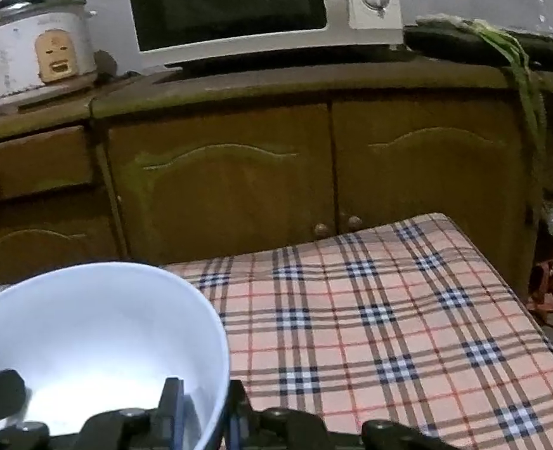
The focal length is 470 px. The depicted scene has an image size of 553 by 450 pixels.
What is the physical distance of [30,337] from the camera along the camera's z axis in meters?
0.164

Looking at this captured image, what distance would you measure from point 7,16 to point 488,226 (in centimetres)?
102.3

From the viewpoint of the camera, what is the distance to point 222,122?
0.749 meters

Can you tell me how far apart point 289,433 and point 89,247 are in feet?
2.713

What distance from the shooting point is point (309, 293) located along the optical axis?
1.973ft

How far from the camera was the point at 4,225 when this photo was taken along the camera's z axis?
0.812 meters

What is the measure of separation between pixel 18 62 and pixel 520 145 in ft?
3.197

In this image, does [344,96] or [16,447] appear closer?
[16,447]

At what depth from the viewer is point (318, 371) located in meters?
0.474

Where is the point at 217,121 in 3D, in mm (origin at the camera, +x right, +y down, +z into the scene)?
(-91, -168, 748)

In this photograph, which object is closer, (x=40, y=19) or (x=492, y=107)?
(x=492, y=107)

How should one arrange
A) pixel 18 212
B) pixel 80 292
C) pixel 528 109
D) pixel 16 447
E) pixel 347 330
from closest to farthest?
1. pixel 16 447
2. pixel 80 292
3. pixel 347 330
4. pixel 528 109
5. pixel 18 212

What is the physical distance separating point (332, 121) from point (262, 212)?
19.4 cm

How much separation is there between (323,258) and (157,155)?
32.2 centimetres

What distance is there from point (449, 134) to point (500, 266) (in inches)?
11.41

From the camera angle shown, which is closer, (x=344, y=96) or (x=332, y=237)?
(x=344, y=96)

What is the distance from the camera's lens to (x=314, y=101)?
2.421ft

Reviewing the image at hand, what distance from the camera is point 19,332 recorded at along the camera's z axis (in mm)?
163

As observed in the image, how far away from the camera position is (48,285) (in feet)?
0.546

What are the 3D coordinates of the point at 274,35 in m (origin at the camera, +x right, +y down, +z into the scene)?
(0.006, -0.324, 0.767)

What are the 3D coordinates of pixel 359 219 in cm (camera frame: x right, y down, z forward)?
(14.5, -1.0, 81.3)

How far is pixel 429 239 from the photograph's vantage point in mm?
705

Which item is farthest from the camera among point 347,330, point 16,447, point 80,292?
point 347,330
